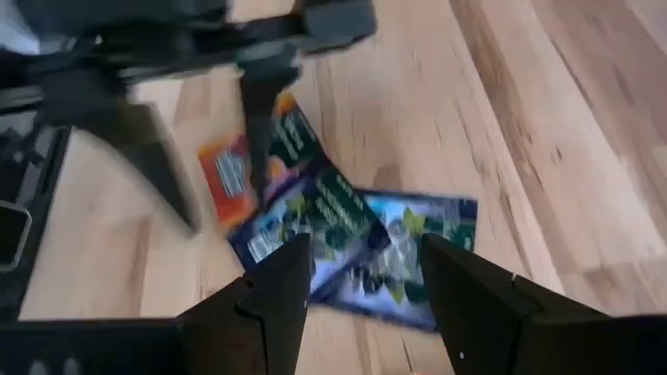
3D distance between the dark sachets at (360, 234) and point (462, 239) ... 4.9 centimetres
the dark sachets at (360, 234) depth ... 17.0 centimetres
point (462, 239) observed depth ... 16.0 centimetres
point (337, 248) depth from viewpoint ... 16.9 centimetres
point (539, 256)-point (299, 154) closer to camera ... Point (539, 256)
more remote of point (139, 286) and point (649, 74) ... Point (139, 286)
